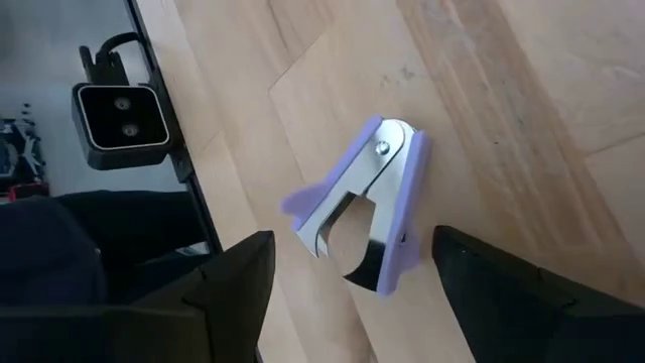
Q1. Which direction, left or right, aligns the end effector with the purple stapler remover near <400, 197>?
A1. For the purple stapler remover near <400, 197>, it's right.

